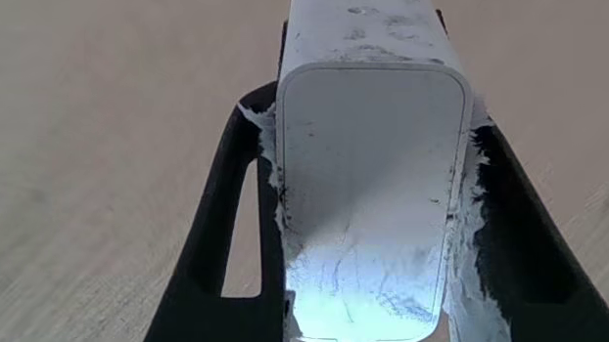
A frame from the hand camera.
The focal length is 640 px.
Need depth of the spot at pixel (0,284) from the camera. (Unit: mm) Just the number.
231
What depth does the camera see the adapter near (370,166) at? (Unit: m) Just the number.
0.100
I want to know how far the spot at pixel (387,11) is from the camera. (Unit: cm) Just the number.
11.1
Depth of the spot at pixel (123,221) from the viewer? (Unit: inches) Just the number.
9.1
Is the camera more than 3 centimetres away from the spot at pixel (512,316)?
Yes
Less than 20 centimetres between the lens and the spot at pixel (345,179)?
Yes
